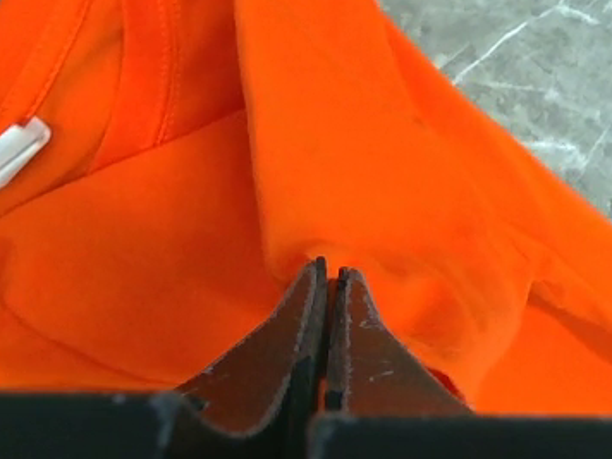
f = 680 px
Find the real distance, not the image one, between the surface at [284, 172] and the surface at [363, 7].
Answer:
7.4 centimeters
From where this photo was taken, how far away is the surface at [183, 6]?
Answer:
26.2 centimeters
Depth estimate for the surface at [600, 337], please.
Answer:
35.9 centimeters
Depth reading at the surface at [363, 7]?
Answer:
25.0 centimeters
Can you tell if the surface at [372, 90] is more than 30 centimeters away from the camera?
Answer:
Nope
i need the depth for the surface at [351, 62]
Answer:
24.7 centimeters
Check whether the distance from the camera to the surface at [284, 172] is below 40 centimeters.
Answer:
Yep
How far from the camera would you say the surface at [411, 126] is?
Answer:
25.8 centimeters
